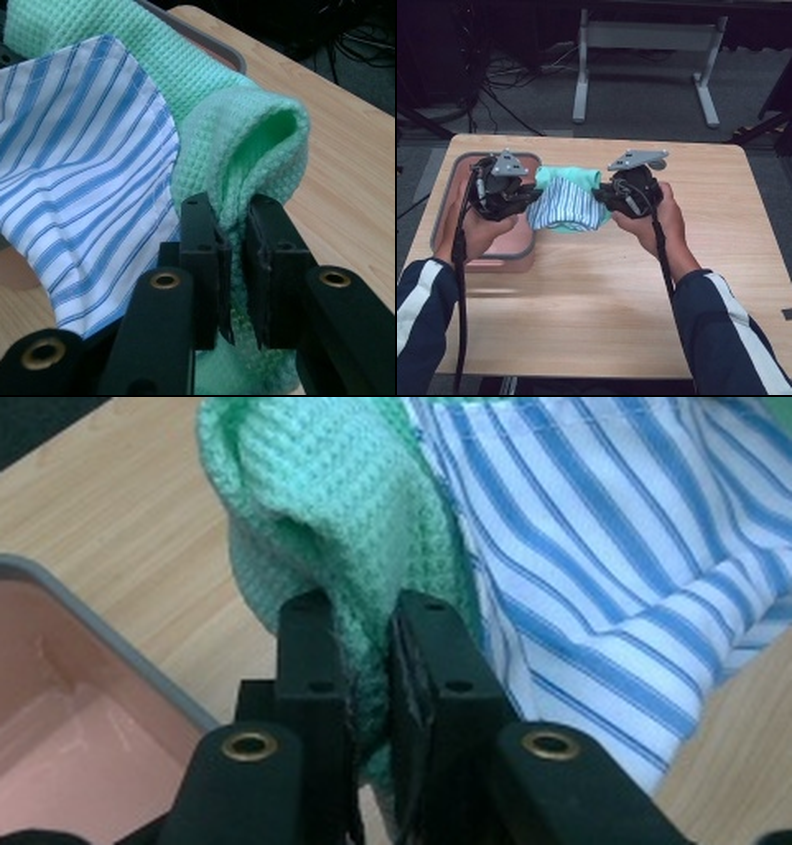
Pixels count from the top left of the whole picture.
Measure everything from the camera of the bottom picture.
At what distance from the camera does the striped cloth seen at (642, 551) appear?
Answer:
That's 12.7 centimetres.
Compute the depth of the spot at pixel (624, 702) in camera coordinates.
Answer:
I'd say 10.9 centimetres.
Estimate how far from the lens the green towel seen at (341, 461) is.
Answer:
Somewhere near 10.0 centimetres.
